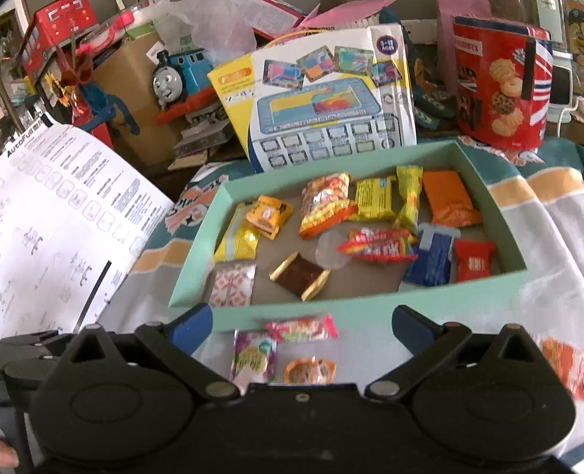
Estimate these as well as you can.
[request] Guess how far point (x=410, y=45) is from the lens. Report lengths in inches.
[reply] About 19.9 in from the camera.
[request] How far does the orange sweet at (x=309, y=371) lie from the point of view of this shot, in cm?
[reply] Around 24.1 cm.
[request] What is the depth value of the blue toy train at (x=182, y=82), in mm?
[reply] The blue toy train at (x=182, y=82) sits about 574 mm away.
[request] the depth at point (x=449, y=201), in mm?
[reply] Roughly 313 mm from the viewpoint.
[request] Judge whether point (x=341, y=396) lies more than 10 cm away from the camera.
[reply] nope
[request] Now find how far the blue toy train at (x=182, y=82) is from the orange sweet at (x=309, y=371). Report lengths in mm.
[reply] Somewhere around 673 mm.
